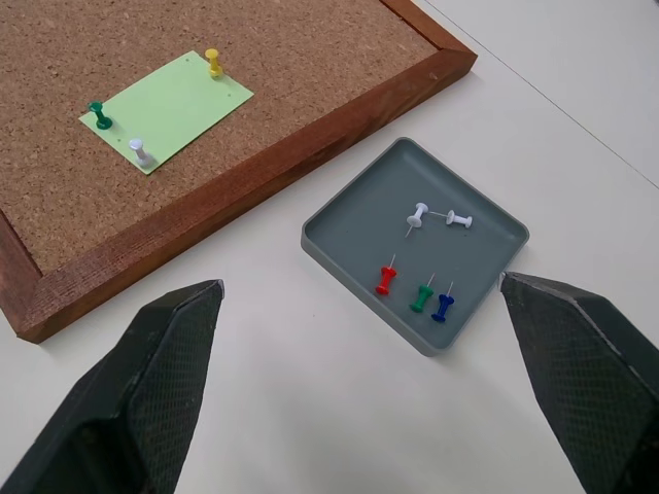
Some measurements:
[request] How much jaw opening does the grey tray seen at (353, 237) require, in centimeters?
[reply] 9.1cm.
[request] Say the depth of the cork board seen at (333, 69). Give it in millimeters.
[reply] 247mm.
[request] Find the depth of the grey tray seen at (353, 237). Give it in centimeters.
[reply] 21.1cm.
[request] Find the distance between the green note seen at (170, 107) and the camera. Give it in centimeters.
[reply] 21.7cm.
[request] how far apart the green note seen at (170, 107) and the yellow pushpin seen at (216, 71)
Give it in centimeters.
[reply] 3.4cm.
